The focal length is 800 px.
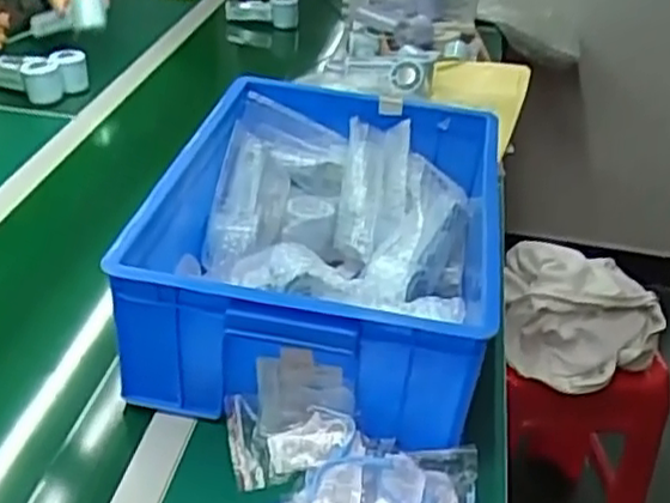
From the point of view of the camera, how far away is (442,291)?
0.913 m

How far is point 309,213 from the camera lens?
0.983 metres

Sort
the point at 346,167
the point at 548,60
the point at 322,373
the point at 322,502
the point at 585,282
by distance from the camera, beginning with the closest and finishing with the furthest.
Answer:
the point at 322,502, the point at 322,373, the point at 346,167, the point at 585,282, the point at 548,60

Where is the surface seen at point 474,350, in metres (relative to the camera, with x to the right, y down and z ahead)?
(0.117, 0.083, 0.675)

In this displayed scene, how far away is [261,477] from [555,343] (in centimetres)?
57.1

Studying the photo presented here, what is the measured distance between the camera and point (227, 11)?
5.307ft

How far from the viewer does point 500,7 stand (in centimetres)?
159.6

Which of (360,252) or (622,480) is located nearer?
(360,252)

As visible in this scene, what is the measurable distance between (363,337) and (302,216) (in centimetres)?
32.0

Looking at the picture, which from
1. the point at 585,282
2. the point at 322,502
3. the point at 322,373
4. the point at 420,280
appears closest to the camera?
the point at 322,502

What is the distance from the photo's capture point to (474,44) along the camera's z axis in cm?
145.3

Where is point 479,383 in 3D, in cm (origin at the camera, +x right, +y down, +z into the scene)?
(12.6, 11.6, 70.2)

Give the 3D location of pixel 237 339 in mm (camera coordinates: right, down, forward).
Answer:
(-85, 77, 701)

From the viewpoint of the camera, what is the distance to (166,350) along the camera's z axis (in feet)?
2.428

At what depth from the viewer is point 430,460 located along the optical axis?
2.417 feet

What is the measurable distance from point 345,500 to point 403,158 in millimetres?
470

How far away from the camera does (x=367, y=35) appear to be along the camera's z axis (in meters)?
1.415

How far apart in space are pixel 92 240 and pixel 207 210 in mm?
646

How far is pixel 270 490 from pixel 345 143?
0.469 m

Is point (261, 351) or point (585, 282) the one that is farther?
point (585, 282)

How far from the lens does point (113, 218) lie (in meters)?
1.498

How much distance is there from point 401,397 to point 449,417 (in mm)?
51

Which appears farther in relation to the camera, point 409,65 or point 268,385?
point 409,65
